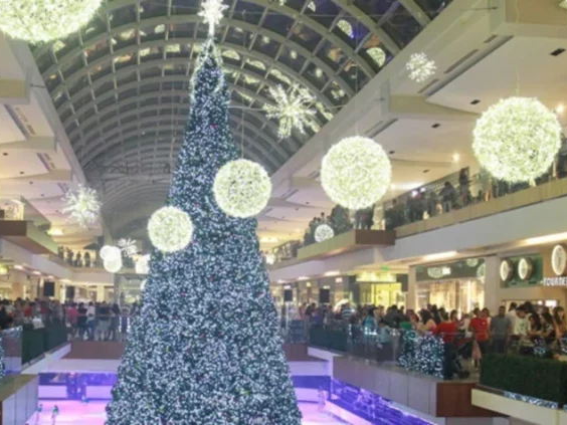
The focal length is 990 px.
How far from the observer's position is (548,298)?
2297 cm

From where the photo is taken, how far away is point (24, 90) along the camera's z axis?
2321 cm

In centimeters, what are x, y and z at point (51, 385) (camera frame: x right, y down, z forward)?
(-884, 660, 3732)

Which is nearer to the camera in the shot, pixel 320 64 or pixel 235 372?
pixel 235 372

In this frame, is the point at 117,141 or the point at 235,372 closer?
the point at 235,372

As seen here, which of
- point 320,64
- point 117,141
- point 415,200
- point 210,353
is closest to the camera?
point 210,353

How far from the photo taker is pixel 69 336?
30673 mm

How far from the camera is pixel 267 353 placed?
566 inches

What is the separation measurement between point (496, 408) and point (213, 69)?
725cm

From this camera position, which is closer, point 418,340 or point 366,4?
point 418,340

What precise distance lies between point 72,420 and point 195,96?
21107 mm

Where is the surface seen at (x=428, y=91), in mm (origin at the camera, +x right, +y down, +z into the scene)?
(3394, -2824, 23339)

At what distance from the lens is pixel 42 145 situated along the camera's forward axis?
3128 centimetres

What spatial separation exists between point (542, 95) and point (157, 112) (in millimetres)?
34633

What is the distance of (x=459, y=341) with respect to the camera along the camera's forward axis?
17630 millimetres

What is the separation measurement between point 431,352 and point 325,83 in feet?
61.9

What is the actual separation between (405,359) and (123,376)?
6.88 meters

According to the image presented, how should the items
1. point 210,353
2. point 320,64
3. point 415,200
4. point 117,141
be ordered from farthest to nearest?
point 117,141
point 320,64
point 415,200
point 210,353

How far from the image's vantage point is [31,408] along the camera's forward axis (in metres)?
17.1

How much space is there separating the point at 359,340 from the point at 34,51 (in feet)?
43.9

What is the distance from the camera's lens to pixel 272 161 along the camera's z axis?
52912 millimetres

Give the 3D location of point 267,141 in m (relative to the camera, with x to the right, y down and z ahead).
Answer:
(-0.80, -3.65, 50.55)

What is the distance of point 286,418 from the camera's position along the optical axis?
14.5 metres
